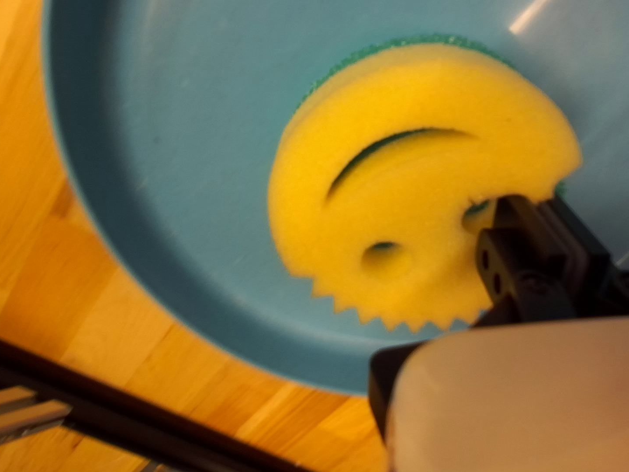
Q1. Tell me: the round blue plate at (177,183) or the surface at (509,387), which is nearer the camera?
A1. The surface at (509,387)

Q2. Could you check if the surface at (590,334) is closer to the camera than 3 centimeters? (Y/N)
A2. N

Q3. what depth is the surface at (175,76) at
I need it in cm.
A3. 16.6 centimeters

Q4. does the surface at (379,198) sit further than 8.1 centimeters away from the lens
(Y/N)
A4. Y

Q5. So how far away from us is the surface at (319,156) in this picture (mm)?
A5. 137 millimeters

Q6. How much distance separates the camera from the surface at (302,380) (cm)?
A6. 21.6 centimeters

